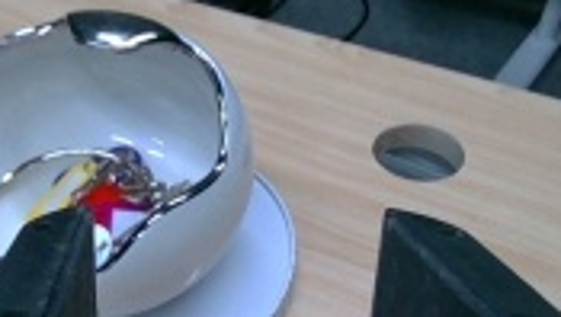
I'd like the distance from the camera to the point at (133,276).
0.248m

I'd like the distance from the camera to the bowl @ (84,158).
0.339m

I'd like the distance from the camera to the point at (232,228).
0.277m

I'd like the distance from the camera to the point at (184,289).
0.279m

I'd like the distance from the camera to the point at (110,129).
0.344m

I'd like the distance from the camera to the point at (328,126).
0.427m

